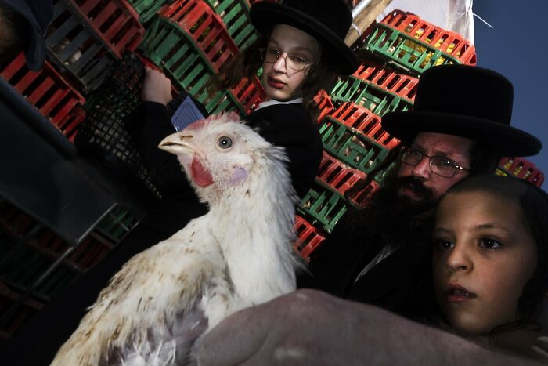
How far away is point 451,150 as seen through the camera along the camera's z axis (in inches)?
50.3

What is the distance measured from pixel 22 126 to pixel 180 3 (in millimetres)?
923

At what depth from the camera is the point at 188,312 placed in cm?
68

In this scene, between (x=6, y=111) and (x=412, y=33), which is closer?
(x=6, y=111)

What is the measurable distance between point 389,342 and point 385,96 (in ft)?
7.35

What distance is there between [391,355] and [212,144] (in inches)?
23.0

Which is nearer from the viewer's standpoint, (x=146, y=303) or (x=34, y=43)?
(x=146, y=303)

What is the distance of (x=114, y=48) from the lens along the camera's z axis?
1.63 meters

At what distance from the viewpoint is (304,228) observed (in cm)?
211

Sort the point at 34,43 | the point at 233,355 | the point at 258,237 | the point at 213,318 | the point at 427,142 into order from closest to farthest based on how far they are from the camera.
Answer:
1. the point at 233,355
2. the point at 213,318
3. the point at 258,237
4. the point at 34,43
5. the point at 427,142

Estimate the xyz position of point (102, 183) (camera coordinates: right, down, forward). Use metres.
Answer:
(-0.50, 0.00, 1.36)

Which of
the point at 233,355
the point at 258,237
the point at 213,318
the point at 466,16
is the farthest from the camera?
the point at 466,16

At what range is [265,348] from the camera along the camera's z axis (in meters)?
0.45

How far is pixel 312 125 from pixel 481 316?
76cm

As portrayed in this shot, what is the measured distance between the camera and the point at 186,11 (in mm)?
1830

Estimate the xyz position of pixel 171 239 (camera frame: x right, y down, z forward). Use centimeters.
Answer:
(-18, 10, 81)

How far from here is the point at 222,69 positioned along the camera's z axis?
182 cm

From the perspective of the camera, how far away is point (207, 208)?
1086mm

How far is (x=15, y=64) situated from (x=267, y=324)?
4.36 feet

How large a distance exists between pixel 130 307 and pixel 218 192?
0.27 meters

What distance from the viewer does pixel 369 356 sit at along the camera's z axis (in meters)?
0.42

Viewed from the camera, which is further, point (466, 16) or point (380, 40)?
point (466, 16)

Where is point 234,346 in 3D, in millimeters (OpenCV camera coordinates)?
(-41, 169, 477)
